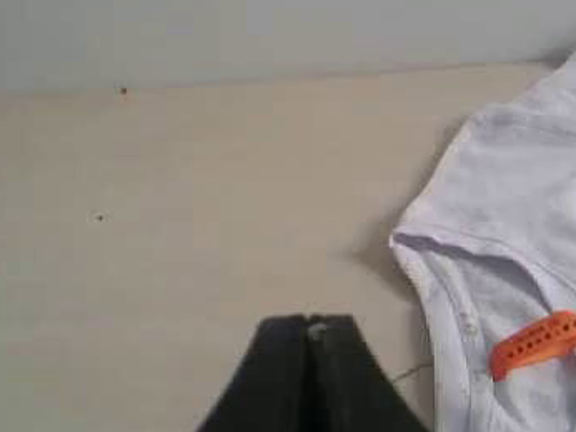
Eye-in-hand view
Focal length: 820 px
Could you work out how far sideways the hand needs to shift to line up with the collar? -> Right: 73 millimeters
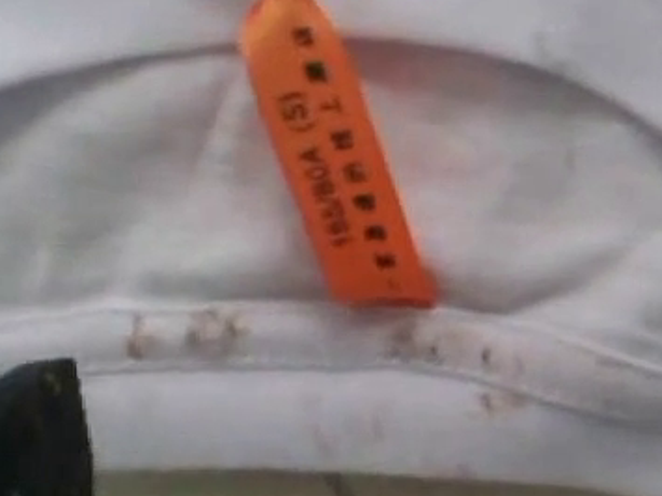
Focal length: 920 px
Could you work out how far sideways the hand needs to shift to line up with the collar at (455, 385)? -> Right: 2 millimeters
